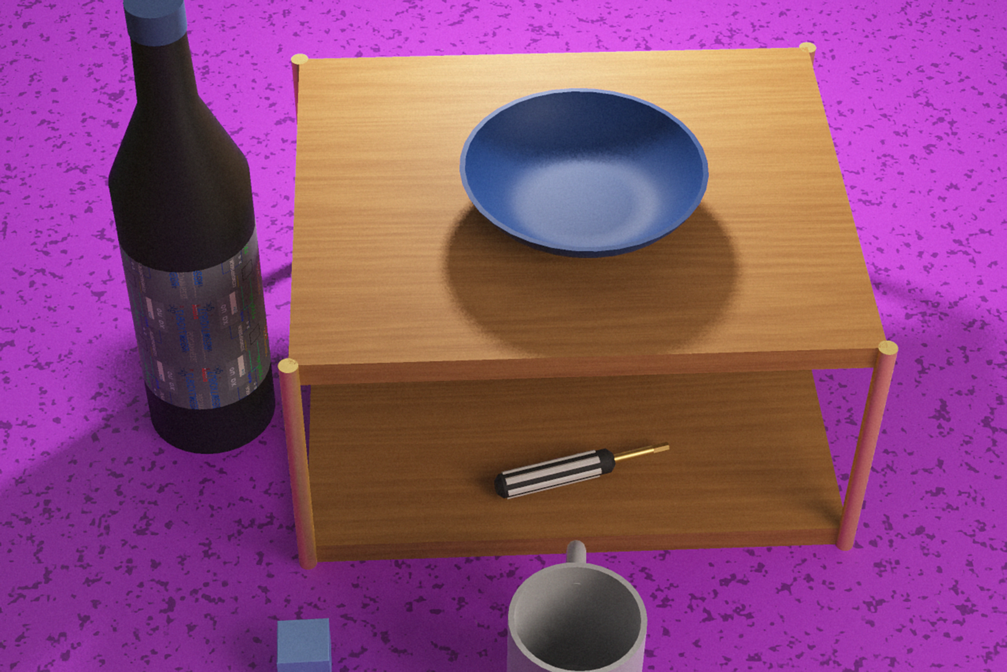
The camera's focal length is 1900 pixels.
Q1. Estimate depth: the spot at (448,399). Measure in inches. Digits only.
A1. 45.1

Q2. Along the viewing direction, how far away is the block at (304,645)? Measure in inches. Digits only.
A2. 39.5

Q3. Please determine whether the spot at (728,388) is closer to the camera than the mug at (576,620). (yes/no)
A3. No

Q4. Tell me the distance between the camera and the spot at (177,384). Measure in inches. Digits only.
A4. 42.9

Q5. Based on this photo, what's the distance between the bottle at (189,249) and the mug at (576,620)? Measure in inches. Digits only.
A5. 11.2

